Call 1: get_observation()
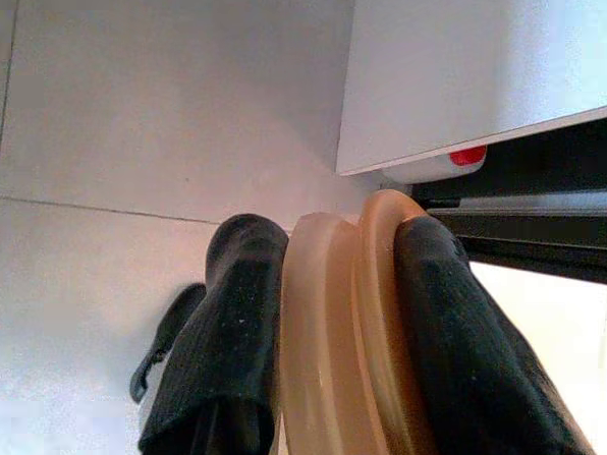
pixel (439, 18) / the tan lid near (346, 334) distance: 16 in
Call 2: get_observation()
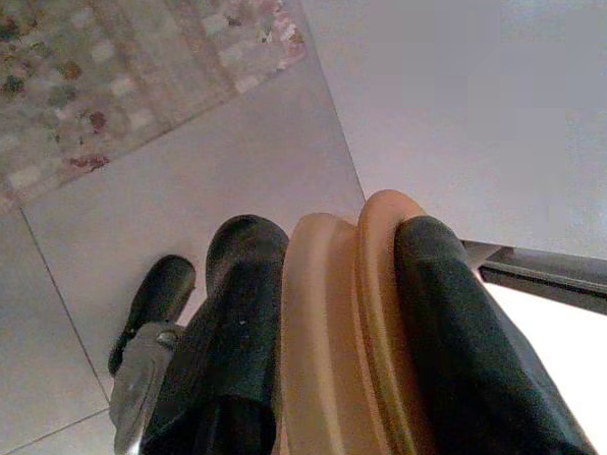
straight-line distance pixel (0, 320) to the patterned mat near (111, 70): 15 in
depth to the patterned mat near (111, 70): 23 in
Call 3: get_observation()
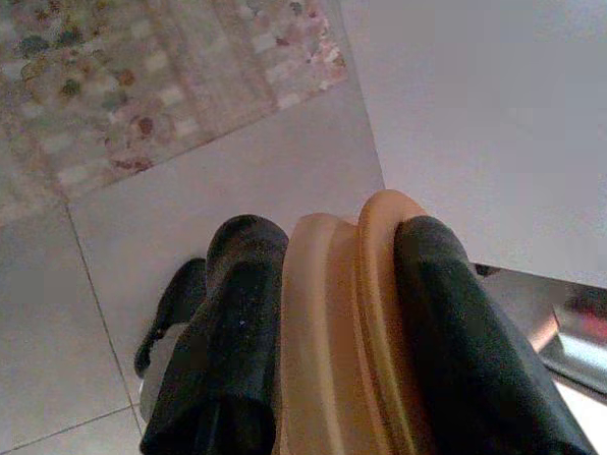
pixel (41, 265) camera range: 23 in
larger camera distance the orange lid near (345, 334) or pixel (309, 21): pixel (309, 21)
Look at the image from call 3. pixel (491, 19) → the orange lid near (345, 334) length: 16 in
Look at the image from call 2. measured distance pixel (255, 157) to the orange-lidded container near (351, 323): 23 in
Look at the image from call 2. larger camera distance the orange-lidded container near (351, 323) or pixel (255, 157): pixel (255, 157)
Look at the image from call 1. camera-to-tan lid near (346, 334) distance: 3 in
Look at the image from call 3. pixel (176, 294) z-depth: 25 in
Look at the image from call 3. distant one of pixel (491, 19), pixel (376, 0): pixel (376, 0)
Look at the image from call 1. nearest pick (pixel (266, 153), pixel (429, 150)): pixel (429, 150)
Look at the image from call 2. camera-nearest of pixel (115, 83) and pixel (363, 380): pixel (363, 380)
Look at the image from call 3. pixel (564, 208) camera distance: 14 in
